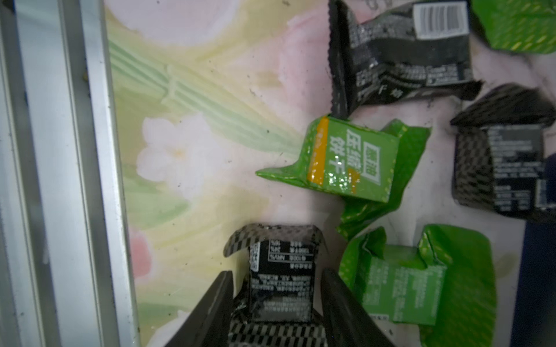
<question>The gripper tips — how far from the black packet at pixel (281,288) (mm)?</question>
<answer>4 mm</answer>
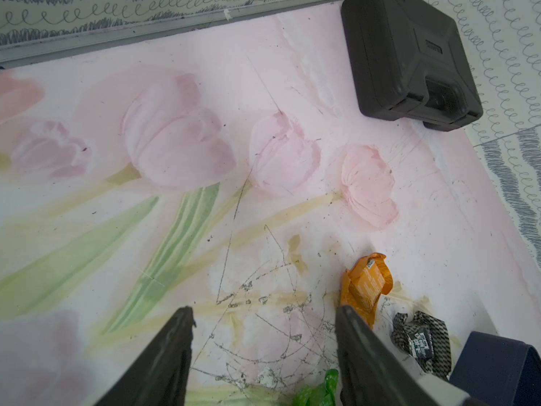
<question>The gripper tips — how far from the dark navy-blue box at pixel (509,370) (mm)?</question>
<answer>382 mm</answer>
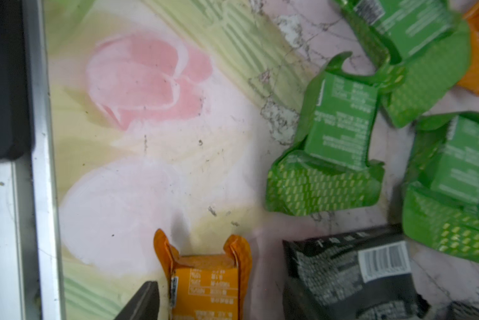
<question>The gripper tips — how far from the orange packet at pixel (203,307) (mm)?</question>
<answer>11 mm</answer>
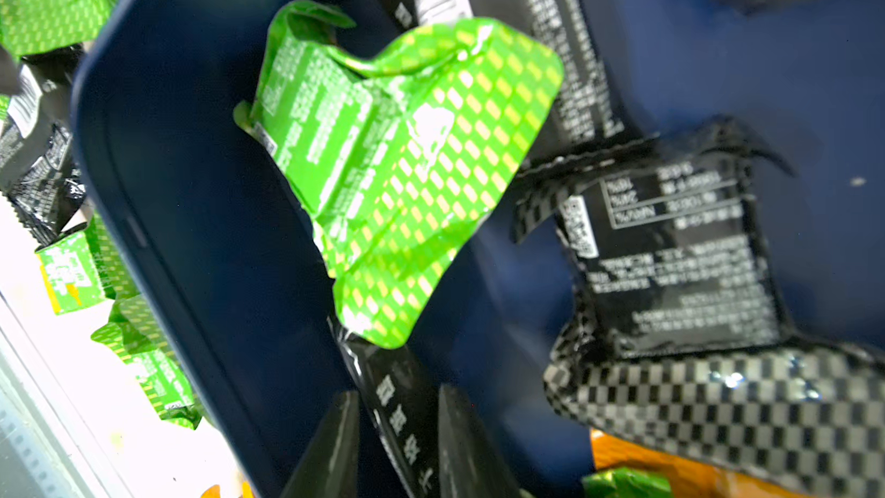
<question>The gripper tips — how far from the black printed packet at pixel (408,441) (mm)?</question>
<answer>7 mm</answer>
